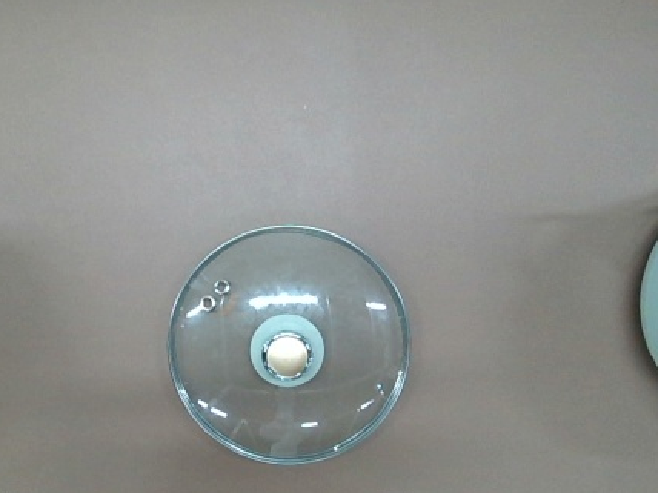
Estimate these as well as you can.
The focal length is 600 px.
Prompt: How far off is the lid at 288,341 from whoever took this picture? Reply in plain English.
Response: The depth is 546 mm.

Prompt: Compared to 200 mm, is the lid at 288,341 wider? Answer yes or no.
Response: Yes.

